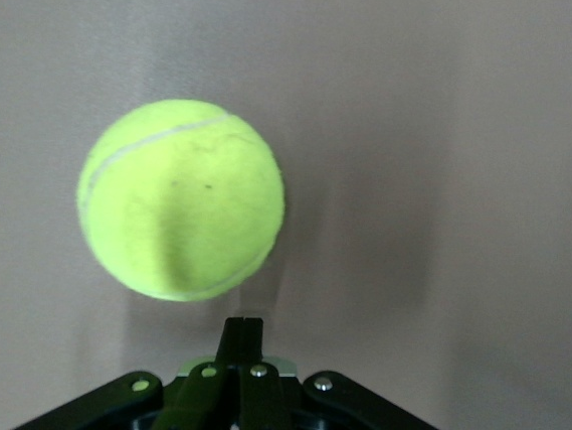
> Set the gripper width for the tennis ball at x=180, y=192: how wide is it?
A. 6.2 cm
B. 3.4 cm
A.
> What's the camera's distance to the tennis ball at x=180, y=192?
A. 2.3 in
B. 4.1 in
B.
